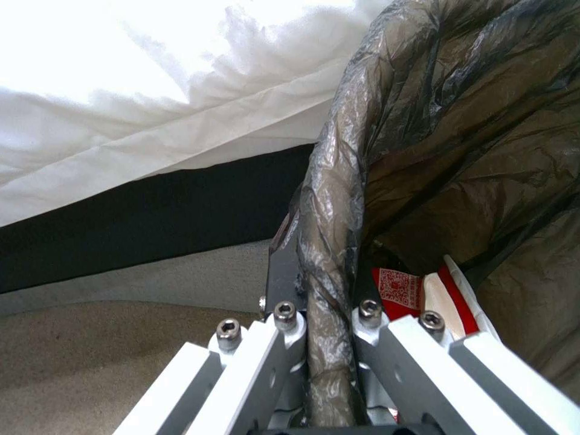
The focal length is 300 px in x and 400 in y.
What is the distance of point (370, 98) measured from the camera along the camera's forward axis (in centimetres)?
10.7

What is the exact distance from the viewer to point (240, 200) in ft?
1.418

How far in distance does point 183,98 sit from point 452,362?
27.2 cm

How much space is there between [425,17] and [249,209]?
1.151 ft

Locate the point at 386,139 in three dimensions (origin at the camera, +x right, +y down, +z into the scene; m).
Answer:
(0.046, -0.029, 0.141)

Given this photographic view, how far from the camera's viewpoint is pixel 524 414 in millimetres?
64

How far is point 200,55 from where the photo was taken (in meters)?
0.261

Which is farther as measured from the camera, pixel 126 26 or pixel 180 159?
pixel 180 159

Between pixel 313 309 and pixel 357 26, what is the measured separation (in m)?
0.227

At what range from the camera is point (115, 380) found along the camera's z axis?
60.2 cm

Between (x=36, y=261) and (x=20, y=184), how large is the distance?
184 mm

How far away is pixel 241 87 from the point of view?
0.278m

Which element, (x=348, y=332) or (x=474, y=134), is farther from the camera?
(x=474, y=134)

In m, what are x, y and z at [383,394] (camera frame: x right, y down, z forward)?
(0.031, 0.043, 0.095)

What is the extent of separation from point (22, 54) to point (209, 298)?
16.85 inches

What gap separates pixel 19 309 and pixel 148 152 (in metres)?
0.624

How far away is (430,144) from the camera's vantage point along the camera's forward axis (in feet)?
0.574

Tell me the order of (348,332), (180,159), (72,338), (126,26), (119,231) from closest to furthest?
1. (348,332)
2. (126,26)
3. (180,159)
4. (119,231)
5. (72,338)

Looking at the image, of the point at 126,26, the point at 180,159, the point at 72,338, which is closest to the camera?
the point at 126,26

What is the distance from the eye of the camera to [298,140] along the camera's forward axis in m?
0.365

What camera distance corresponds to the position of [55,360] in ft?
2.040

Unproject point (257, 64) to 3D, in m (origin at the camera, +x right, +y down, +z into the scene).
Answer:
(-0.029, -0.105, 0.266)
